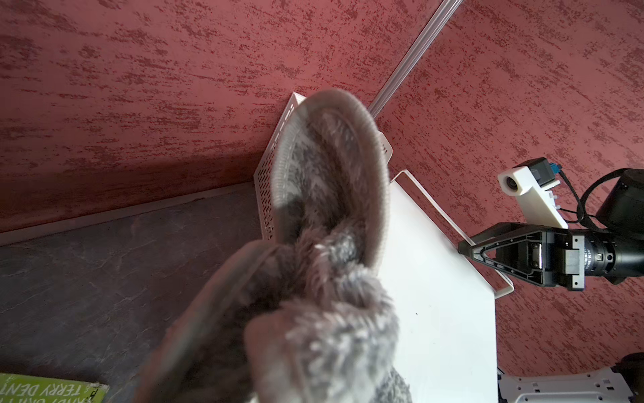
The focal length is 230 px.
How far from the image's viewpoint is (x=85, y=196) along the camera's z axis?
0.402 meters

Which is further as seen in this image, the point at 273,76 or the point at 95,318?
the point at 273,76

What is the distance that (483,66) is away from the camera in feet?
2.123

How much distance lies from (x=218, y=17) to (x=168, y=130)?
0.649ft

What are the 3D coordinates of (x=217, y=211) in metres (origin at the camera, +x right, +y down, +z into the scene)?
(-0.252, 0.025, 0.560)

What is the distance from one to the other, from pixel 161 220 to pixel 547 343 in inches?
43.63

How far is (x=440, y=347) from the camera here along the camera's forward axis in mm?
191

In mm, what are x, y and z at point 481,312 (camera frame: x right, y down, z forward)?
(187, 122, 261)

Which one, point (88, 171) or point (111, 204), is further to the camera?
point (111, 204)

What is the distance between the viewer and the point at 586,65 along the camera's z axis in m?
0.534

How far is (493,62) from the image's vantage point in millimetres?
632

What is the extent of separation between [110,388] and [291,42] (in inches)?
22.94

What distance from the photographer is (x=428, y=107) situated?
0.753m

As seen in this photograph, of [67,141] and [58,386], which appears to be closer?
[58,386]

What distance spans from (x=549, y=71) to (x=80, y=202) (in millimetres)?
1071

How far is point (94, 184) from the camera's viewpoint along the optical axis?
1.299 ft

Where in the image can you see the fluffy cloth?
(324, 279)

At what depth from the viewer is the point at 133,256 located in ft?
1.351
